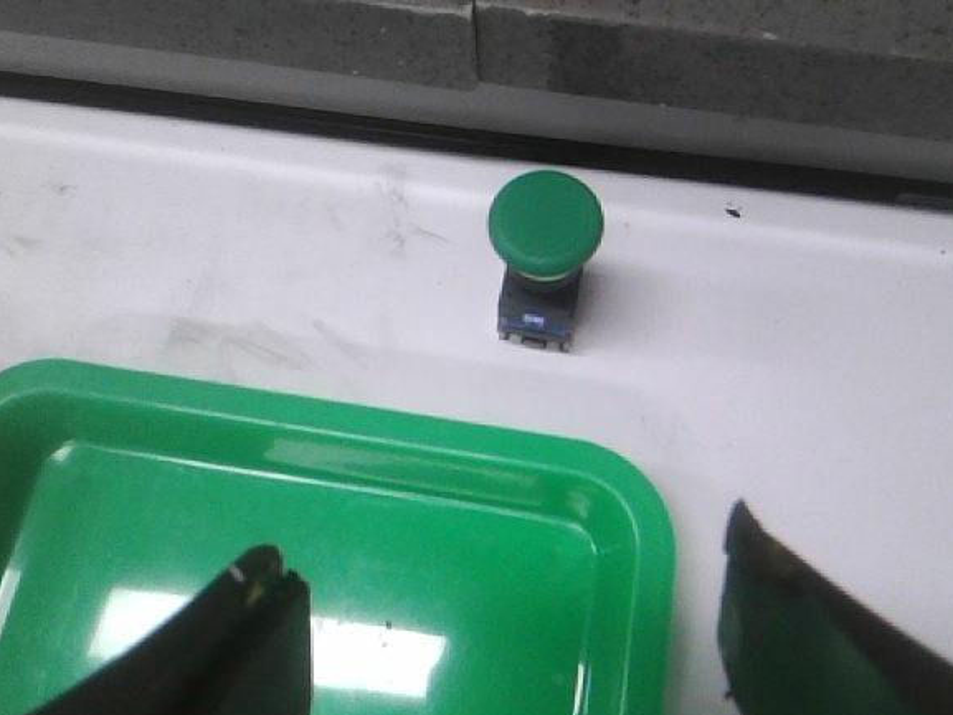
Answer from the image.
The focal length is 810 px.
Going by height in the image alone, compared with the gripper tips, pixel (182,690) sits lower.
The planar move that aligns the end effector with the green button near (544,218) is 12 millimeters right and 27 millimeters up.
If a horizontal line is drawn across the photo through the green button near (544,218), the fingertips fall below it.
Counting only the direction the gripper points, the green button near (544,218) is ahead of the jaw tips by 166 millimeters.
